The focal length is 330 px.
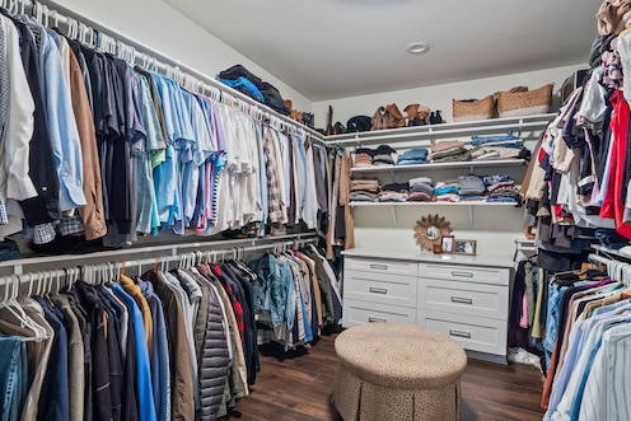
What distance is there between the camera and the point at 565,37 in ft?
7.90

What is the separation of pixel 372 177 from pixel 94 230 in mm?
2853

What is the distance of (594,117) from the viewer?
1.24 m

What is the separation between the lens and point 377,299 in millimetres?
3030

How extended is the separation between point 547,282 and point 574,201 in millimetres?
1004

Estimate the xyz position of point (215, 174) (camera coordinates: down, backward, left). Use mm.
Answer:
(-215, -1918, 587)

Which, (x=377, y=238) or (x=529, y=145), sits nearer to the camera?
(x=529, y=145)

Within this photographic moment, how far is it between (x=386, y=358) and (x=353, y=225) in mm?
1905

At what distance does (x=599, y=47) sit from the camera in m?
1.57

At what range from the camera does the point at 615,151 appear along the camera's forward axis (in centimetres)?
112

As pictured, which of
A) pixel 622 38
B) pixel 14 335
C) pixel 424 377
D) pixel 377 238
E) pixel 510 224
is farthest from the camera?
pixel 377 238

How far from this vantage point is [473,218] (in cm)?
322

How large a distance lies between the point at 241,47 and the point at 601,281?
9.47 ft

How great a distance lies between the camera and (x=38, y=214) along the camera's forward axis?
3.59 ft

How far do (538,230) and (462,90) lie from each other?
5.68 feet

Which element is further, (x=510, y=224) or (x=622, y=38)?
(x=510, y=224)

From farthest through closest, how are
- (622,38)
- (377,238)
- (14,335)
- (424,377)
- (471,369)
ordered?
(377,238) → (471,369) → (424,377) → (14,335) → (622,38)

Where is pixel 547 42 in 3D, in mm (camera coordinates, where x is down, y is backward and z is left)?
(-1310, -2492, -1803)

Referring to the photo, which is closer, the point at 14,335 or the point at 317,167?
the point at 14,335

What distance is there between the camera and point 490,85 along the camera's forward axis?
10.4ft

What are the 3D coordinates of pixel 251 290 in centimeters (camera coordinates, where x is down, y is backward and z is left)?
(51, -215, 42)

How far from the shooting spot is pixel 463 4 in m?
2.05

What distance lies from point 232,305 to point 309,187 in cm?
129
